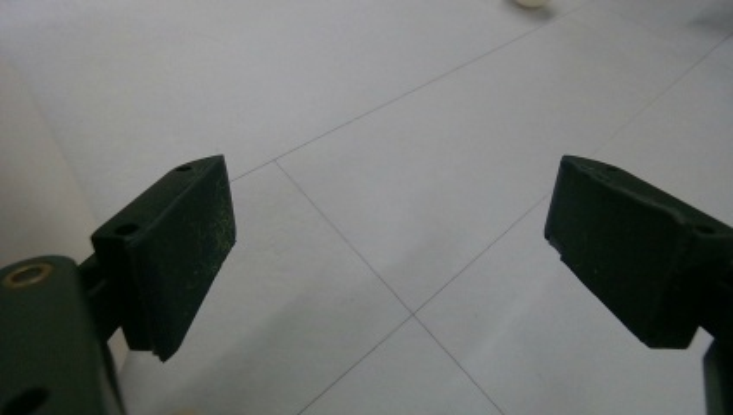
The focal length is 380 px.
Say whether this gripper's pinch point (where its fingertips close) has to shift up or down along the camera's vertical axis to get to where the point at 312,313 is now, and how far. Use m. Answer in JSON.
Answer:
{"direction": "down", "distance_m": 0.042}

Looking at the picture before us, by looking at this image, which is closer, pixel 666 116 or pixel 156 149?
pixel 156 149

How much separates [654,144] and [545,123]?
0.205 feet

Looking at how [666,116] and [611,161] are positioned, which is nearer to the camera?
[611,161]

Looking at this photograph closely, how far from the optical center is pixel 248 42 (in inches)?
8.82

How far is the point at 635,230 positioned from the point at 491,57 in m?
0.200

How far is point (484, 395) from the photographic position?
0.405 feet

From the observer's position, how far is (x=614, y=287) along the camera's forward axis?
3.03 inches

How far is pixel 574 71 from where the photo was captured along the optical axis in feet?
0.799

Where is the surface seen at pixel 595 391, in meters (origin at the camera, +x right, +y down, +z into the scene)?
(0.079, 0.063, 0.127)

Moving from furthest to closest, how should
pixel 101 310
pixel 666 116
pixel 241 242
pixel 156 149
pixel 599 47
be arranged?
pixel 599 47 → pixel 666 116 → pixel 156 149 → pixel 241 242 → pixel 101 310

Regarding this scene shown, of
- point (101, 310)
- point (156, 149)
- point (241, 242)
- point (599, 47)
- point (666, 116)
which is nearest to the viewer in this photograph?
point (101, 310)

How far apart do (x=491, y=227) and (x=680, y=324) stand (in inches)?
3.78

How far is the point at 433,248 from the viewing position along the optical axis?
0.154 metres

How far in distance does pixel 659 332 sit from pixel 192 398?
121 millimetres

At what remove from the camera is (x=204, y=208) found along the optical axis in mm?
83

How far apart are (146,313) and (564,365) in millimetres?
133

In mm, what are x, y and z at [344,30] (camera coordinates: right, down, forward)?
(-14, -115, 242)

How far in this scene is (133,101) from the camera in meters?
0.185

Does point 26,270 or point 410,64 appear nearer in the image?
point 26,270

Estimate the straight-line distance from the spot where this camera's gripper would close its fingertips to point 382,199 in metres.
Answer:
0.058

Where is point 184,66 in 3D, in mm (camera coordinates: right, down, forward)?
(-100, -78, 205)

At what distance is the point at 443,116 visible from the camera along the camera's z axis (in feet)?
0.664

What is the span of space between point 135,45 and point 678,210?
25.5cm

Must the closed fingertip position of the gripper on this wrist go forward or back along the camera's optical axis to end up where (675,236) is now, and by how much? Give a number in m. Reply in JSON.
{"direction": "back", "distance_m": 0.044}

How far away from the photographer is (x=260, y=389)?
11.7 cm

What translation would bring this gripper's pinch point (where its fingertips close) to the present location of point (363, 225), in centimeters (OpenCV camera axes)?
(-0.6, 1.2, 4.9)
